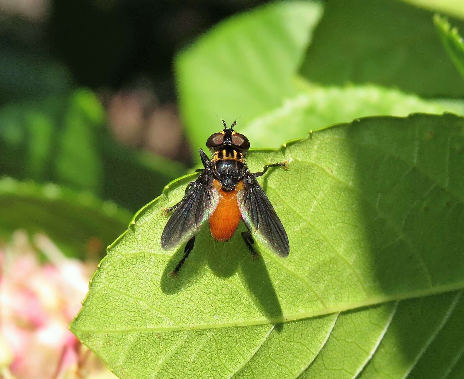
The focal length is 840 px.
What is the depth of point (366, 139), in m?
0.051
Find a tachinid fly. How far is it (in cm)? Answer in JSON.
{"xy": [225, 200], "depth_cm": 6.3}
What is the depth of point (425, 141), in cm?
5.1
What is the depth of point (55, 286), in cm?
7.5
